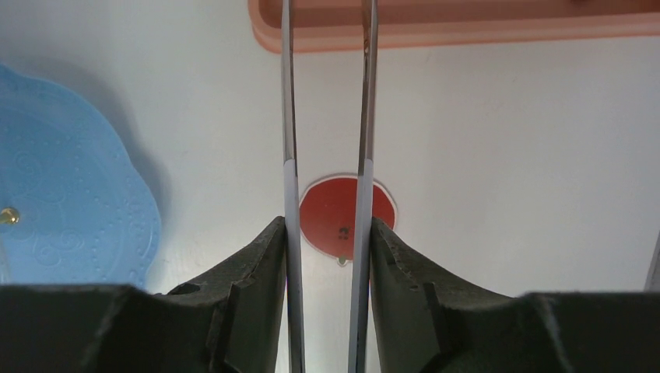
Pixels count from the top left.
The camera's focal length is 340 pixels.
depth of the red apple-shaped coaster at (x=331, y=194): 29.2 cm
